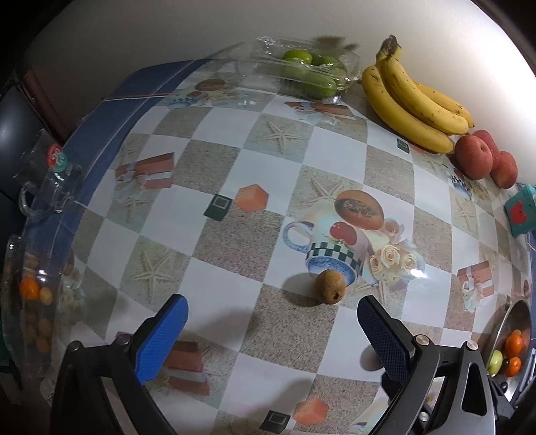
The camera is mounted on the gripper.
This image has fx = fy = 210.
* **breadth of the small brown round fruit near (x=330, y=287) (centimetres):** 2.2
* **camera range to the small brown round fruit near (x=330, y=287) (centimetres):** 14.0
